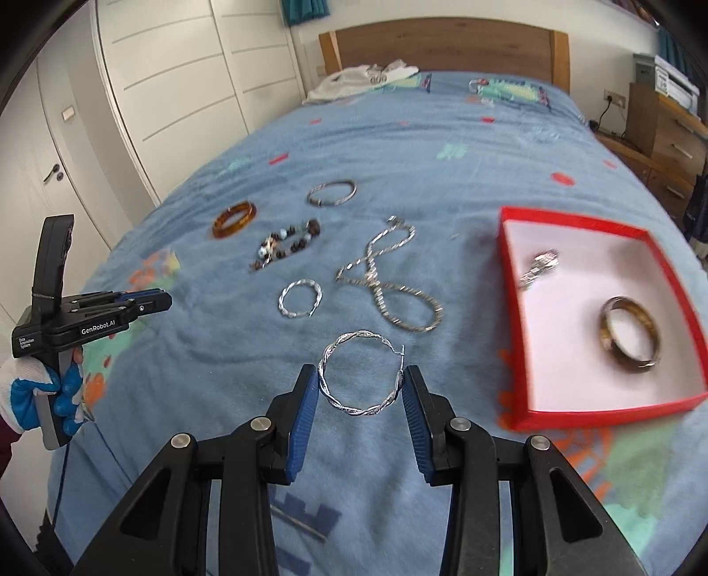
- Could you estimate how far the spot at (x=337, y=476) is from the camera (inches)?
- Somewhere near 5.7 inches.
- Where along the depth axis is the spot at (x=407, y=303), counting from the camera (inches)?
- Roughly 8.3 inches.
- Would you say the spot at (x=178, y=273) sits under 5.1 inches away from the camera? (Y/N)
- N
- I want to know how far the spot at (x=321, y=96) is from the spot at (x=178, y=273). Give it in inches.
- 51.7 inches or so.
